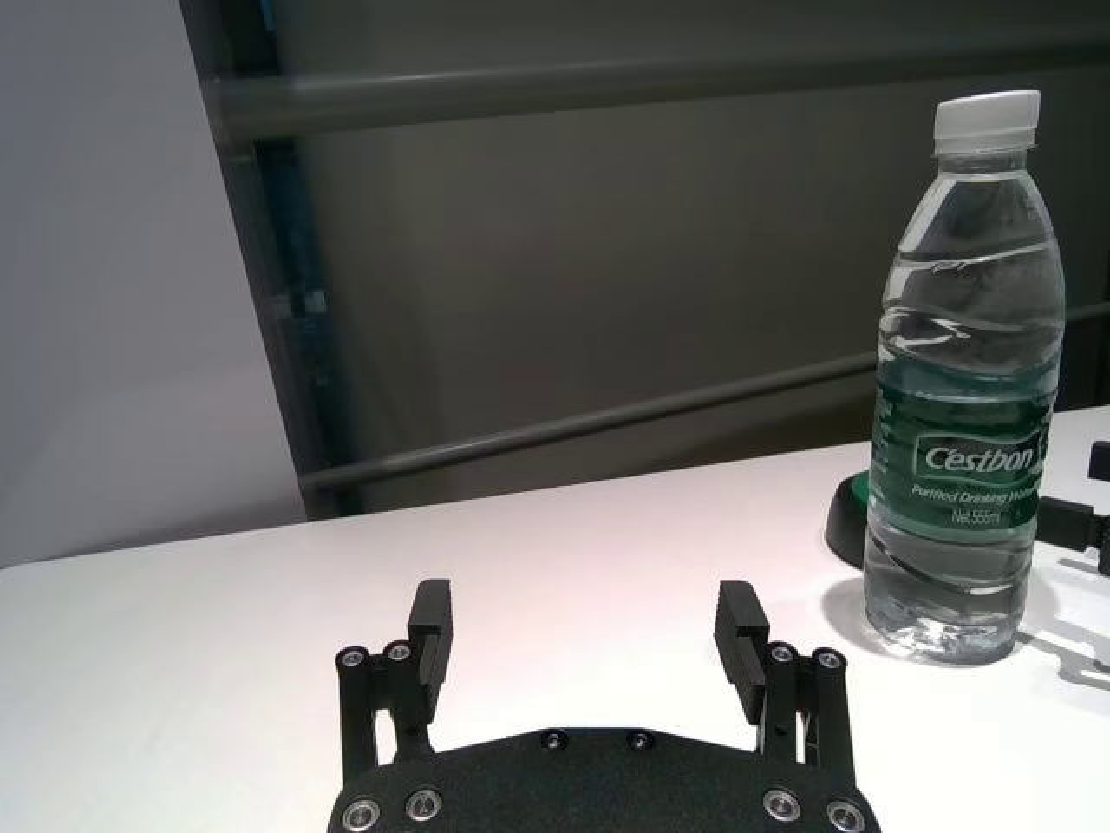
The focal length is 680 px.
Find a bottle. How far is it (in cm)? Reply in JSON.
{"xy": [973, 299], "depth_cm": 24.5}
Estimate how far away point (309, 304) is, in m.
0.824
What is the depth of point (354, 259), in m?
0.819
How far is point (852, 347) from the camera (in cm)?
102.5
